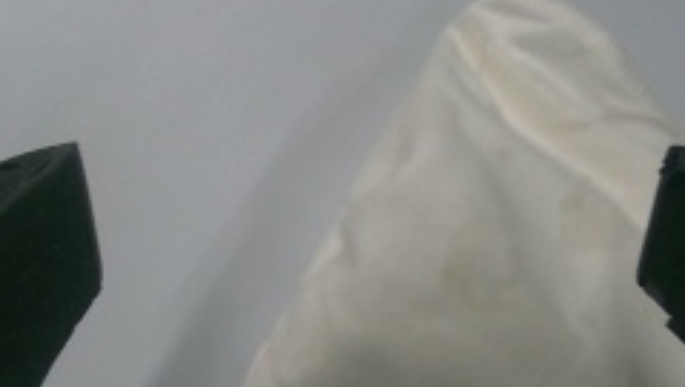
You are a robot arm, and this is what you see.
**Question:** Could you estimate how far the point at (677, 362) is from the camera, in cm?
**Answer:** 14.1 centimeters

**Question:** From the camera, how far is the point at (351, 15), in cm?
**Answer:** 19.9 centimeters

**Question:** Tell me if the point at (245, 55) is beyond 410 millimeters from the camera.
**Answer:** no

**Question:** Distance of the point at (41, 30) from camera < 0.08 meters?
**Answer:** no

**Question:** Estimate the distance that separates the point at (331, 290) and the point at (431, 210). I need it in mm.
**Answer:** 33 millimeters

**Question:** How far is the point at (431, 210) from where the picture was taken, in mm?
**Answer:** 157 millimeters

